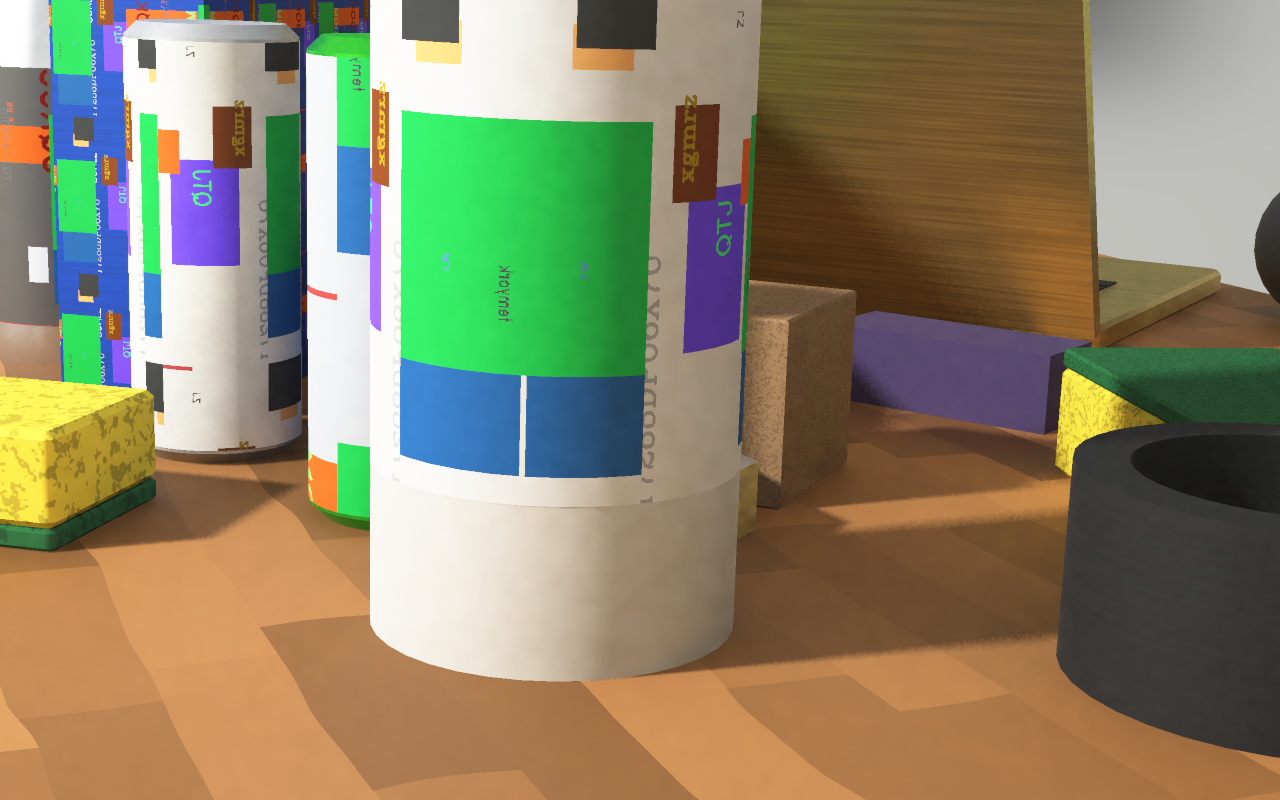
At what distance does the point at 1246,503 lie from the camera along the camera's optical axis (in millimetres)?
471

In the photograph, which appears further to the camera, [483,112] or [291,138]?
[291,138]

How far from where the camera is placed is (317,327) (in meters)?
0.524

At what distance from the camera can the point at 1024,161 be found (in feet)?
2.568

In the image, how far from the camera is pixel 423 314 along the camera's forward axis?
0.415 metres

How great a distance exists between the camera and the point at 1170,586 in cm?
40.1

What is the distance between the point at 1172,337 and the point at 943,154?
0.493 feet

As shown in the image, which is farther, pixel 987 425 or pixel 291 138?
pixel 987 425

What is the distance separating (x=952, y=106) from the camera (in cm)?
78.6

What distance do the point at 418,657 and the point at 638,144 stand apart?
12.7cm

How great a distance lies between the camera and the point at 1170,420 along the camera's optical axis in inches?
21.03

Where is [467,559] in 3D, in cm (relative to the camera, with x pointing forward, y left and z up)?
(42.0, 3.8, -3.5)

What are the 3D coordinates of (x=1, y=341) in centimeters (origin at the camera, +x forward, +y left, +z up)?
(73.3, 24.4, 2.2)

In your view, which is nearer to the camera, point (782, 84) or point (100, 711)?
point (100, 711)

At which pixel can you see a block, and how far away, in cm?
(960,370), 68.4 cm

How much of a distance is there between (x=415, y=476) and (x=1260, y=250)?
0.594 metres

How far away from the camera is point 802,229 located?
33.69 inches

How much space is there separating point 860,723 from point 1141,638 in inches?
2.48
